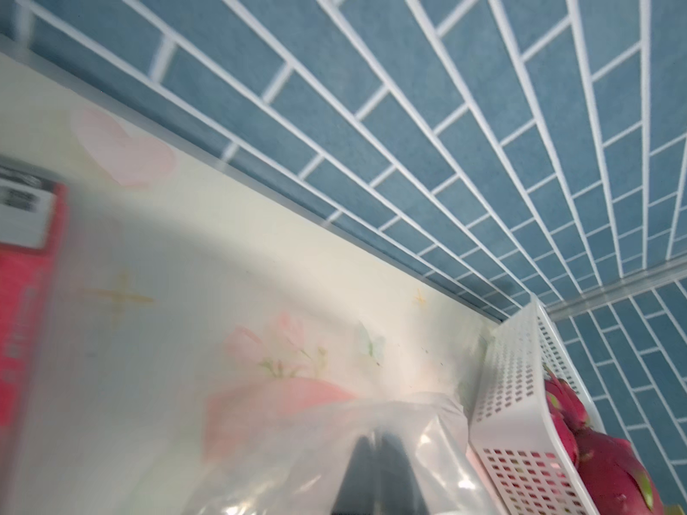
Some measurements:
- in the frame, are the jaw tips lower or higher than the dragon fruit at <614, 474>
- higher
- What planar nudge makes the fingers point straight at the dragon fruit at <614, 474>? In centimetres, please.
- right by 25.9 cm, down by 23.4 cm
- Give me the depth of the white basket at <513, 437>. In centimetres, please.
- roughly 29.7 cm
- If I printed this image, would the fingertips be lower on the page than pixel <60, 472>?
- no
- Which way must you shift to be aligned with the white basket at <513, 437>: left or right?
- right
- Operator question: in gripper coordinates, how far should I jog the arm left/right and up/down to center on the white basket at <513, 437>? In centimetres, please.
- right by 14.1 cm, down by 18.5 cm
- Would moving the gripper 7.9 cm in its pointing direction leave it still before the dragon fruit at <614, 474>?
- yes
